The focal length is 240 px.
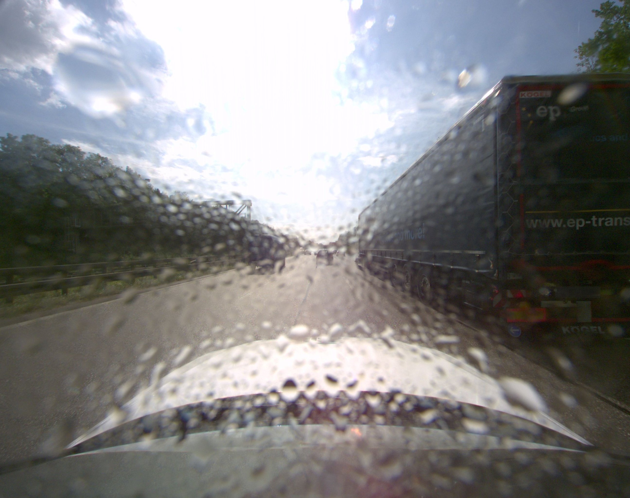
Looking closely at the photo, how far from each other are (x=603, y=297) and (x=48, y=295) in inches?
518

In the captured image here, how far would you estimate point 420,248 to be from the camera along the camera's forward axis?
6.36 metres

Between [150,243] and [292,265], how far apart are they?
4512cm

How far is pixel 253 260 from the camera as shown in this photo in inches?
640

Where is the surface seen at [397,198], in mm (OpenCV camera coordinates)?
(2747, -1718, 8283)

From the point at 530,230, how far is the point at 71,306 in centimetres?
1073

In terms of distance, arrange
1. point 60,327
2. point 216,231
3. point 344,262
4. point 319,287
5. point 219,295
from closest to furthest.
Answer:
point 60,327 < point 219,295 < point 319,287 < point 344,262 < point 216,231

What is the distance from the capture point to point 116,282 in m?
8.60

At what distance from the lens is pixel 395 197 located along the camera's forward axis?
28.0 ft

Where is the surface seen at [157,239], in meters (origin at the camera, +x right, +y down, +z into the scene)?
(-37.94, -1.78, 55.25)

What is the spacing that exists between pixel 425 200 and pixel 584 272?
3391 millimetres

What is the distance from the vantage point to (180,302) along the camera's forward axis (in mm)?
7097

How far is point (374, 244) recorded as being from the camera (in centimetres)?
1209

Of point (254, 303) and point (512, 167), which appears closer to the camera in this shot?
point (512, 167)

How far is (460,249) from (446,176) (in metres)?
1.58

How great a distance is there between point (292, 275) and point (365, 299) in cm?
774

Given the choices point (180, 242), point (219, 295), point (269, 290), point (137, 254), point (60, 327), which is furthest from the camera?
point (180, 242)

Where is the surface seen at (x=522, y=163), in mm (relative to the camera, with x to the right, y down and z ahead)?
(2696, -1102, 3129)

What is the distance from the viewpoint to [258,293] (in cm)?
845

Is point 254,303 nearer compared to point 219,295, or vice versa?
point 254,303

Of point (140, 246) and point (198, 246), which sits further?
point (198, 246)

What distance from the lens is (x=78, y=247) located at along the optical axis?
30748mm

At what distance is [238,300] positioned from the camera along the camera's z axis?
7.32m
